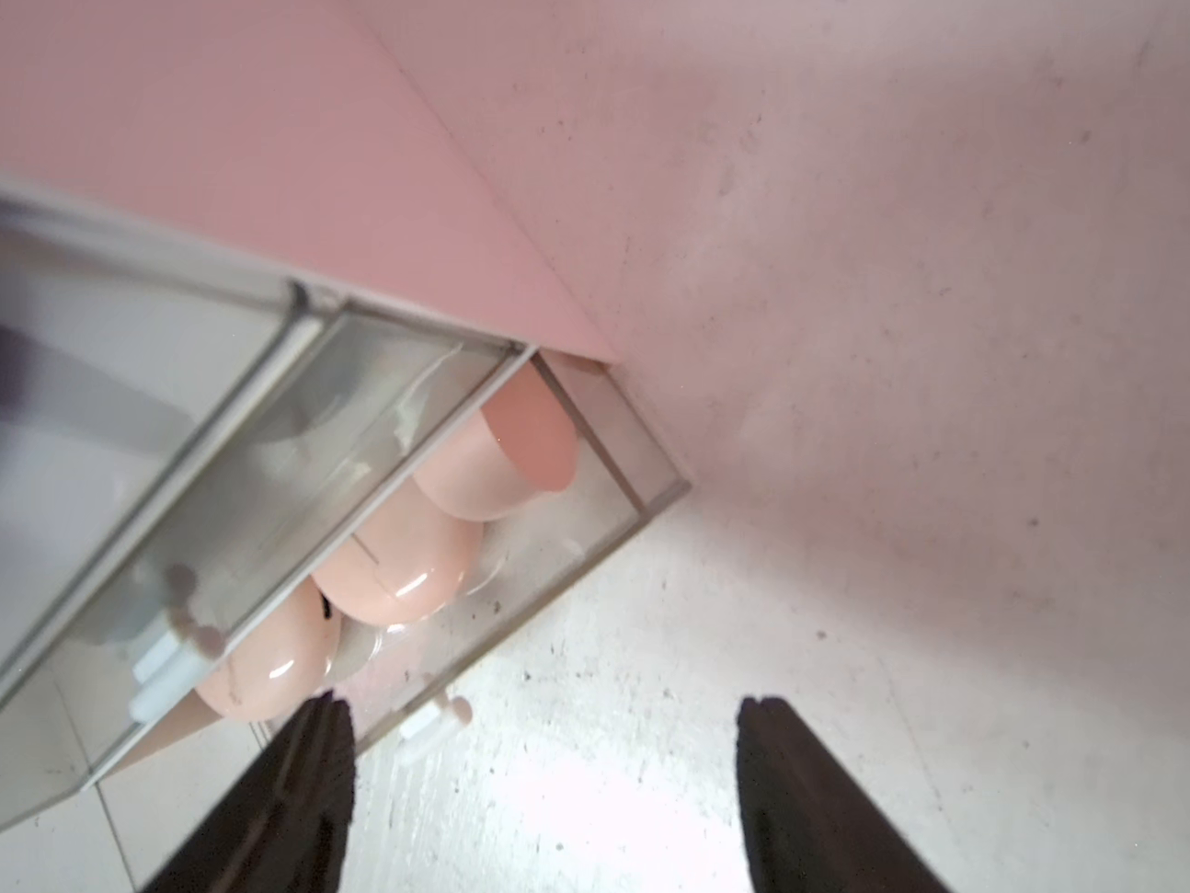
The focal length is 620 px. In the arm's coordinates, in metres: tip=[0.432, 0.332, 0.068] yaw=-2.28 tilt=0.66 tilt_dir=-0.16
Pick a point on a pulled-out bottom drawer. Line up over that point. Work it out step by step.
Pulled-out bottom drawer: at (567, 579)
Where the gripper would land: (651, 636)
Error right in the picture ~ -0.021 m
Error up in the picture ~ 0.011 m
Picture right, in the arm's axes = (cos(yaw), sin(yaw)) = (cos(-2.28), sin(-2.28)) = (-0.651, -0.759)
Picture up, in the arm's axes = (-sin(yaw), cos(yaw)) = (0.759, -0.651)
Move = error right * picture right + error up * picture up = -0.021 * (-0.651, -0.759) + 0.011 * (0.759, -0.651) = (0.022, 0.009) m
New position = tip + move = (0.432, 0.332) + (0.022, 0.009) = (0.454, 0.341) m
Length of the move = sqrt(0.022**2 + 0.009**2) = 0.024 m
Lined up before moving (within 0.02 m)? 0.024 >= 0.02, so no
